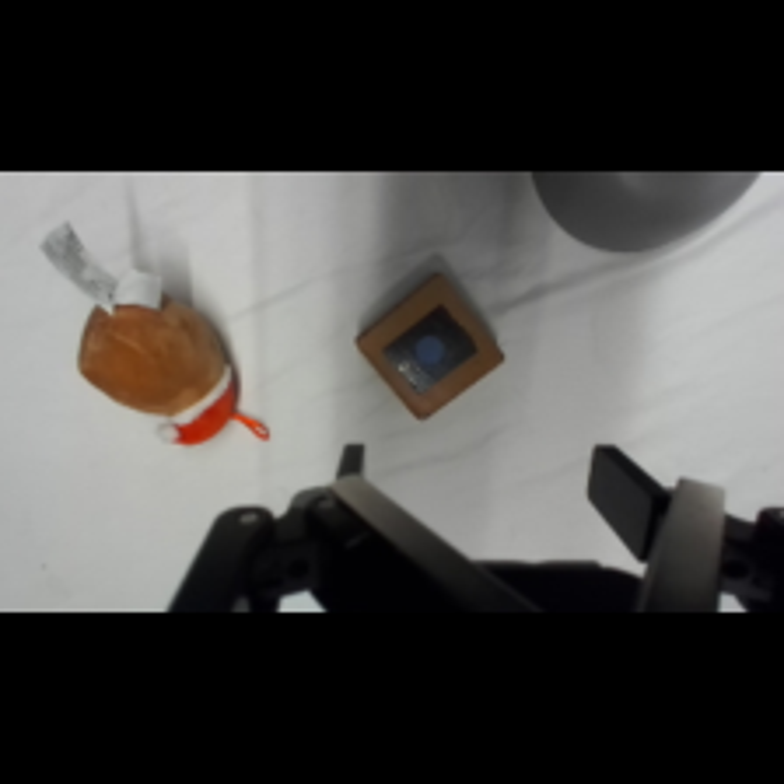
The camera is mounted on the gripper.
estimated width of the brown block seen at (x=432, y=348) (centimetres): 8.3
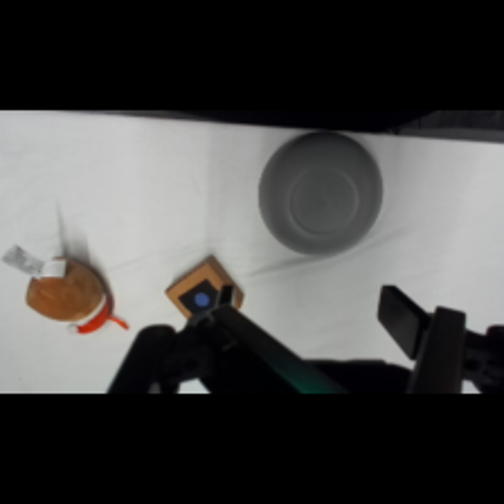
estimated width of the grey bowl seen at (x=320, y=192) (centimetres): 15.1
